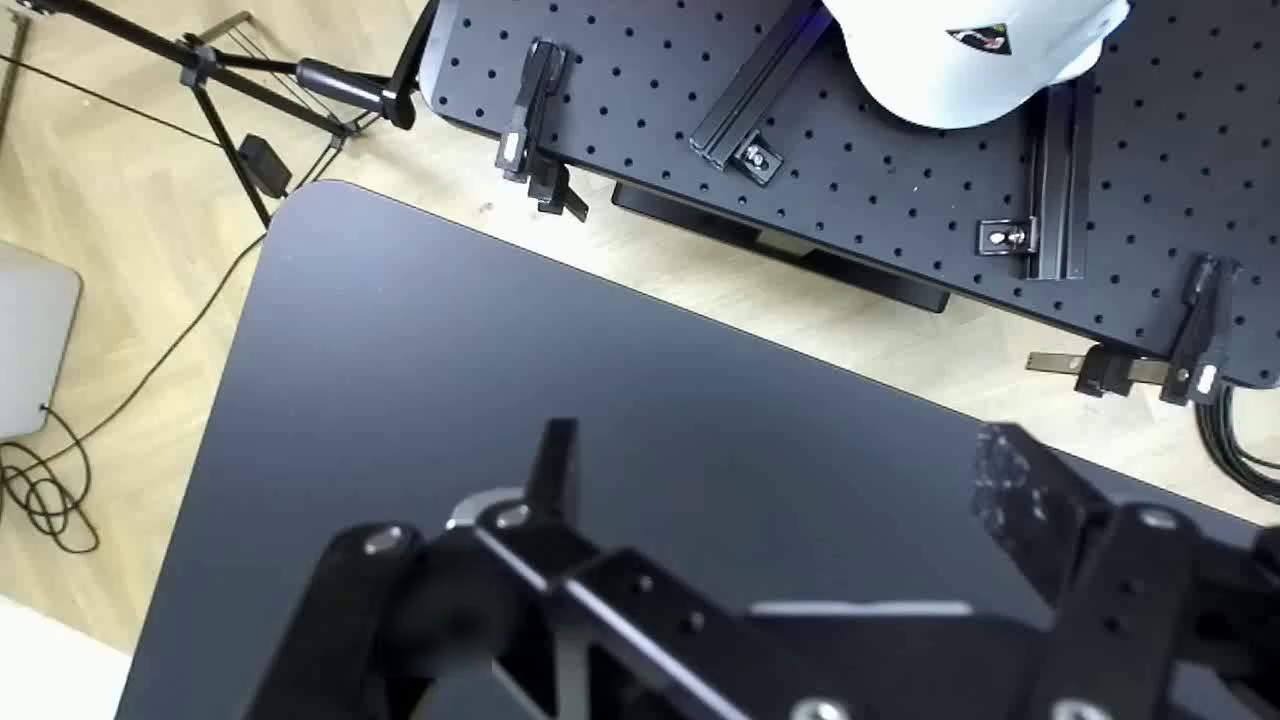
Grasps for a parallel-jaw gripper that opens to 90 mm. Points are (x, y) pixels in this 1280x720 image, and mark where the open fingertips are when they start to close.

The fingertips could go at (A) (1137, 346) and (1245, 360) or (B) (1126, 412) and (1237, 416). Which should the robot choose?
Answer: A

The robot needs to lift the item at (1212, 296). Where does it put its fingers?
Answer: [[1159, 330], [1233, 337]]

